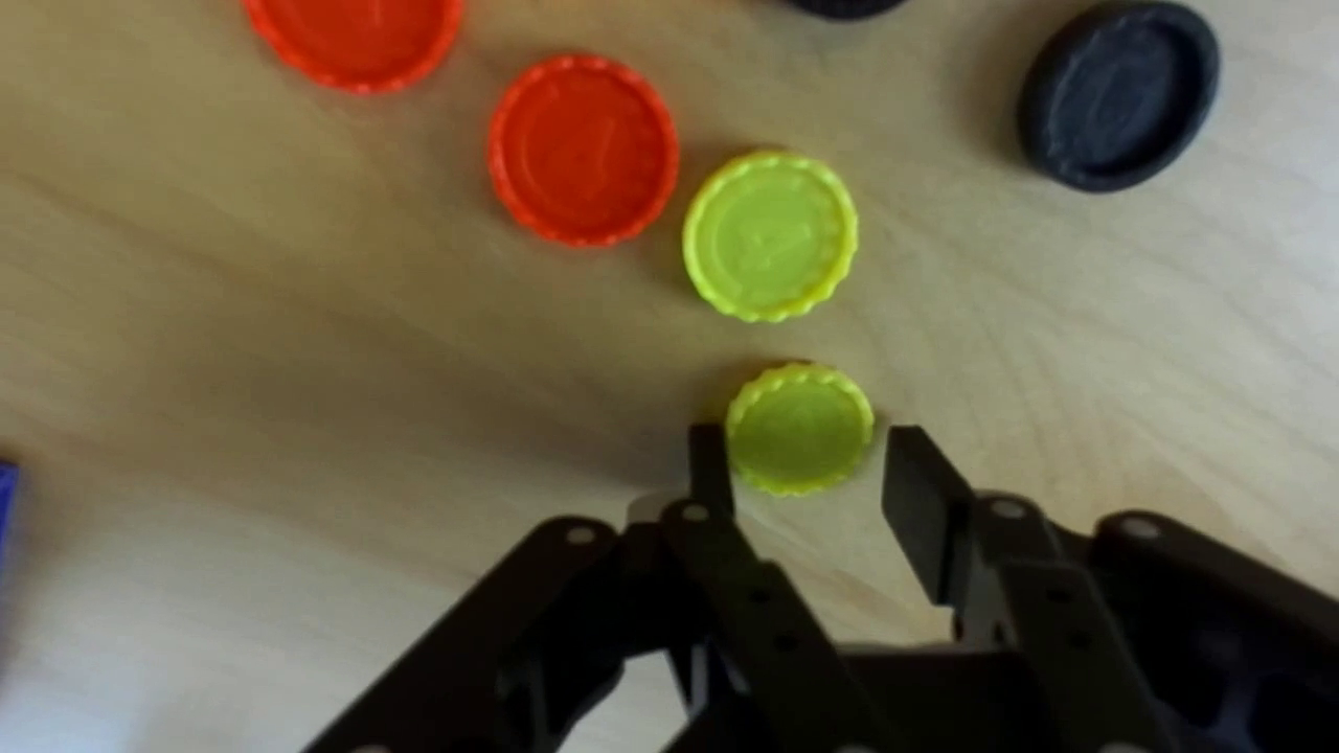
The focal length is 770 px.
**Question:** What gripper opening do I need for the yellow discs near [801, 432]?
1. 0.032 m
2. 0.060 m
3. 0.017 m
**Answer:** 1

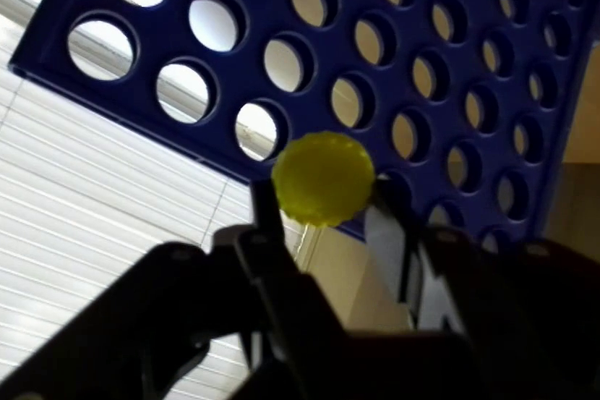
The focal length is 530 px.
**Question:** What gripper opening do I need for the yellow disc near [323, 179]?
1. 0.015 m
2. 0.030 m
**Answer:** 2

